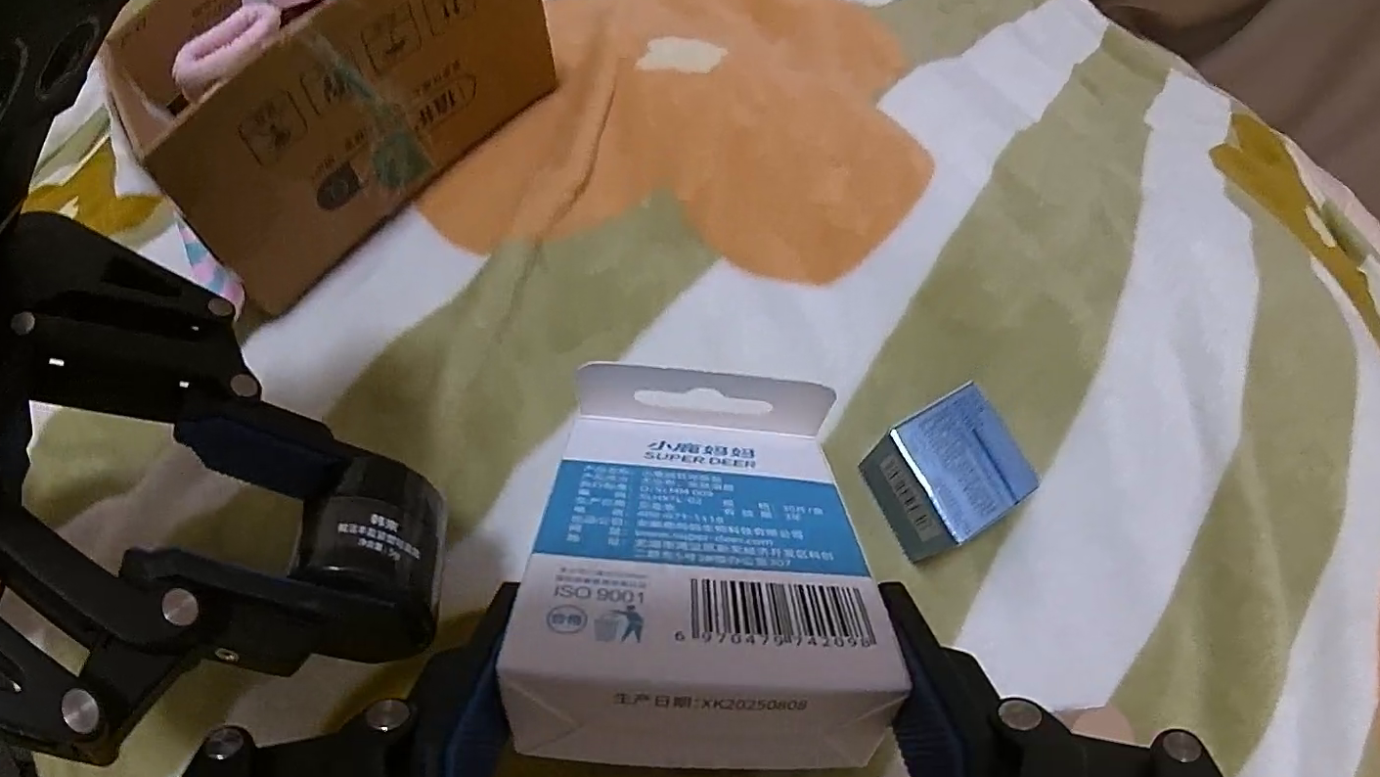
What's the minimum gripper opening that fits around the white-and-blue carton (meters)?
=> 0.060 metres
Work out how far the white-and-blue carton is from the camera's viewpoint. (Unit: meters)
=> 0.100 metres
